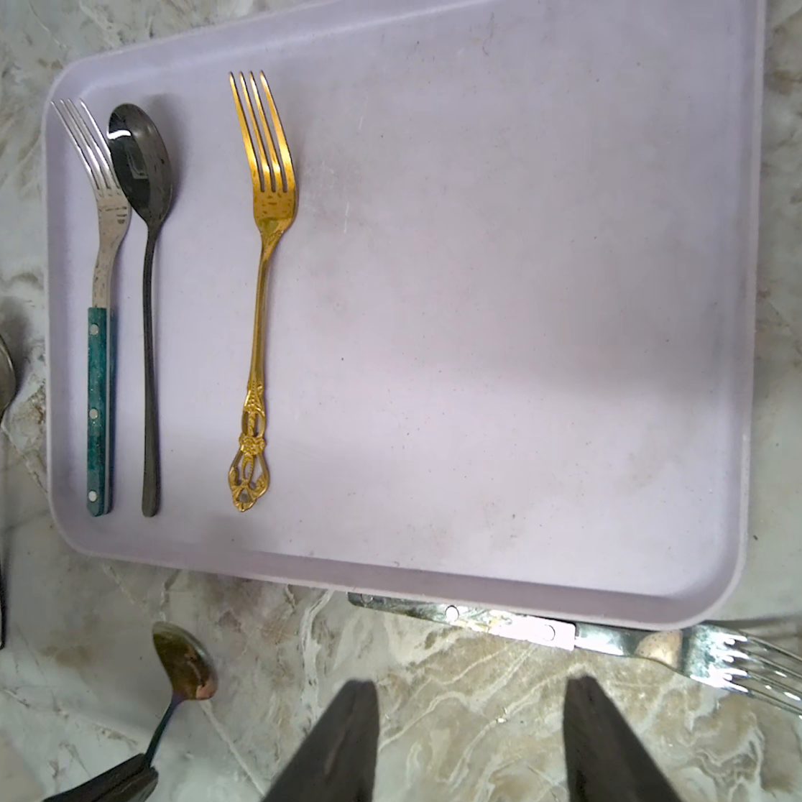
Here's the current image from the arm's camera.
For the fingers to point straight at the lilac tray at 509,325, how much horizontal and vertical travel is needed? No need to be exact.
Move 0.02 metres to the right and 0.03 metres up to align with the lilac tray.

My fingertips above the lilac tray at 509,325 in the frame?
No.

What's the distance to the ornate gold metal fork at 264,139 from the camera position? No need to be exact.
Estimated at 0.25 metres.

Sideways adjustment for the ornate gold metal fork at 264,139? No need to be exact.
Just about 0.11 metres to the left.

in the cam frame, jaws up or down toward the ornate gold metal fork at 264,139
Should be up.

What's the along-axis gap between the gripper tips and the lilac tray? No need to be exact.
About 0.16 metres, forward only.

